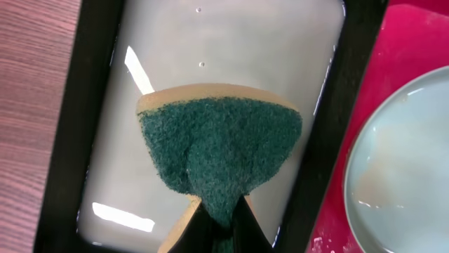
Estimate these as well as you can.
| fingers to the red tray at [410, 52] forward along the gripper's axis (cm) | 12.3 |
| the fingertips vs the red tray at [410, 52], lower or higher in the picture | lower |
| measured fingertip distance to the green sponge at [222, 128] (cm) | 3.3 |
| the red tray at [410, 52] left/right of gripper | right |
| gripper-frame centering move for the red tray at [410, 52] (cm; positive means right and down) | (15.3, -4.6) |
